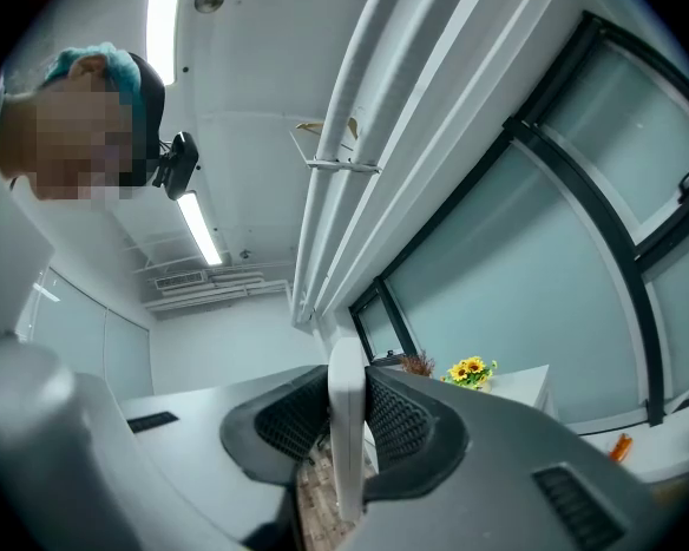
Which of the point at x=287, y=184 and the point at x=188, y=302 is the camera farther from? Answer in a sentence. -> That would be the point at x=188, y=302.
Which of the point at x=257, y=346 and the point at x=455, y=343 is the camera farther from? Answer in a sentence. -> That would be the point at x=257, y=346.
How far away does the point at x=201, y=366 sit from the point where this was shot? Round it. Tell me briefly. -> Roughly 2.5 m.
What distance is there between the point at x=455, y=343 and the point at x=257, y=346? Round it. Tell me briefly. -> Approximately 3.2 m.
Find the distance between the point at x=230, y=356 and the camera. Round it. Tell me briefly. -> 2.8 m.
